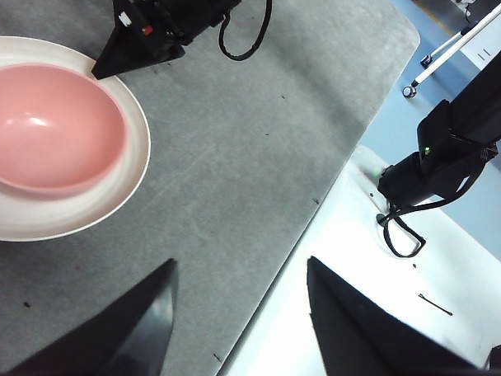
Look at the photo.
Distance from the end of the fingers to the white plate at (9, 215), please.
A) 24 centimetres
B) 49 centimetres
C) 197 centimetres
D) 98 centimetres
A

How far does the hand have to reach forward to get level with the bowl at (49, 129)?
A) 48 centimetres
B) 205 centimetres
C) 99 centimetres
D) 23 centimetres
D

Is the bowl positioned to the left or right of the gripper in this frame?
A) left
B) right
A

